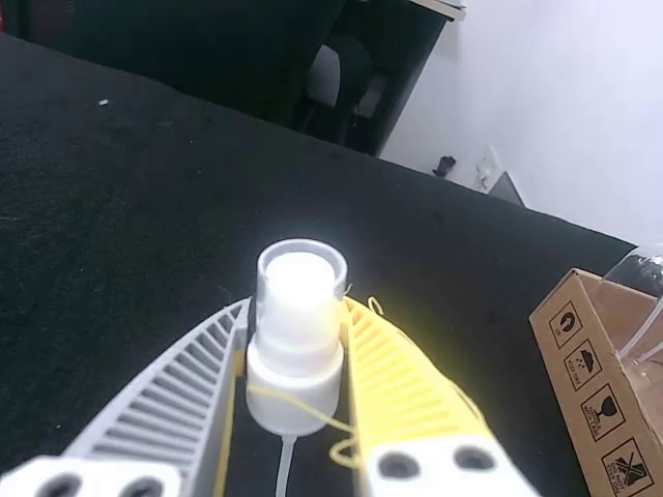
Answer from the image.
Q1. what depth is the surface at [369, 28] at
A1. 142.5 cm

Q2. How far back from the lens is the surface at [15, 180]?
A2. 27.4 cm

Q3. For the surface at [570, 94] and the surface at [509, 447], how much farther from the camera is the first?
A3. 90.1 cm

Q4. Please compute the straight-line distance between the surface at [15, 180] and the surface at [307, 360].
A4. 24.5 cm

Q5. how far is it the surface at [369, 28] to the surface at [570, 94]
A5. 60.8 cm

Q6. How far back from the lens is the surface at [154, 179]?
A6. 31.5 cm

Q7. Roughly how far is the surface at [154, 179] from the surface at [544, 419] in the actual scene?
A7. 28.2 cm

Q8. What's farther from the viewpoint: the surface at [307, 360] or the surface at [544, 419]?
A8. The surface at [544, 419]

